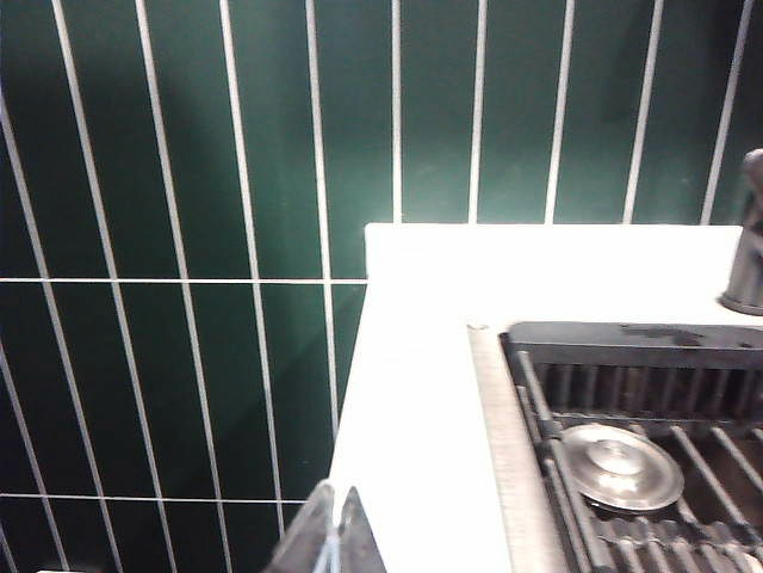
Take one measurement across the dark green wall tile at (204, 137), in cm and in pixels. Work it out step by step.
Real size ≈ 6.5 cm
Edges: (167, 142), (231, 134)
Apparent size = √((231 - 167)² + (142 - 134)²) = 64 px
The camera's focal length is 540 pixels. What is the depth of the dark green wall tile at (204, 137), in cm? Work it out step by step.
Depth = focal length × real size / apparent size = 540 × 6.5 / 64 = 54.8 cm
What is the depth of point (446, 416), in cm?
34.3
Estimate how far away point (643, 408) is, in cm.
44.2
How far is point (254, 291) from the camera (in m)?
0.591
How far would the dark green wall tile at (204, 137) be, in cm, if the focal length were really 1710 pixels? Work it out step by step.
Depth = focal length × real size / apparent size = 1710 × 6.5 / 64 = 173.7 cm
